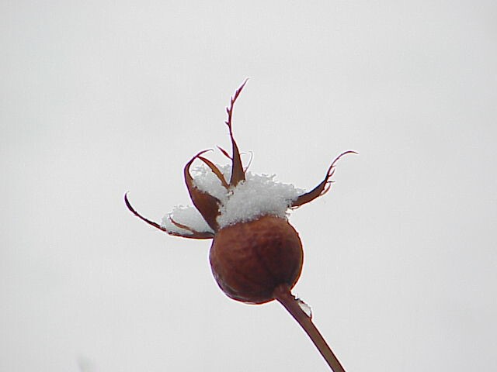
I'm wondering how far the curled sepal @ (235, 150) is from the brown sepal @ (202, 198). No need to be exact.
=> 9 mm
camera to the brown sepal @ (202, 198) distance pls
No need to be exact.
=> 122 mm
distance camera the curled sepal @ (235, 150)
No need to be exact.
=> 123 mm
